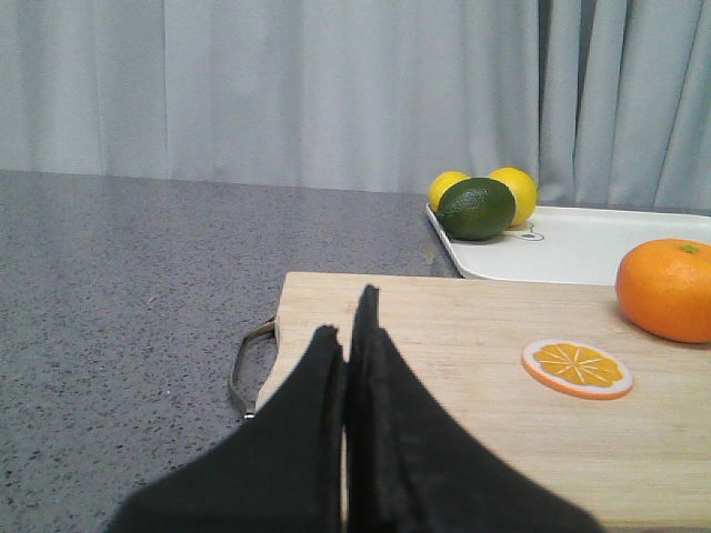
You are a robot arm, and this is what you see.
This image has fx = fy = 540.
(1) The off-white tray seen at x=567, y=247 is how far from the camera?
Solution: approximately 57.0 cm
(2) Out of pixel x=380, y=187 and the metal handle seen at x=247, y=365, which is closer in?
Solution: the metal handle seen at x=247, y=365
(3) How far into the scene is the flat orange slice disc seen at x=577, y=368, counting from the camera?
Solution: approximately 30.1 cm
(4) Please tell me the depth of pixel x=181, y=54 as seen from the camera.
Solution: approximately 70.6 cm
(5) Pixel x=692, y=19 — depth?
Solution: approximately 72.2 cm
